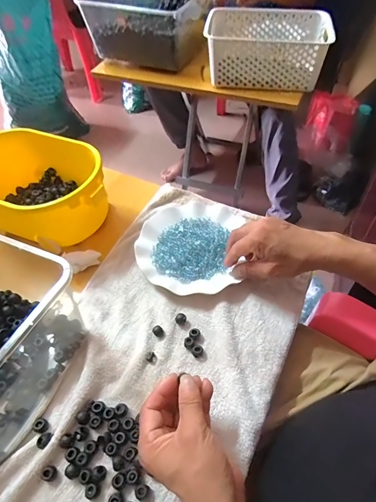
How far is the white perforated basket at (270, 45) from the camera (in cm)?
82.5
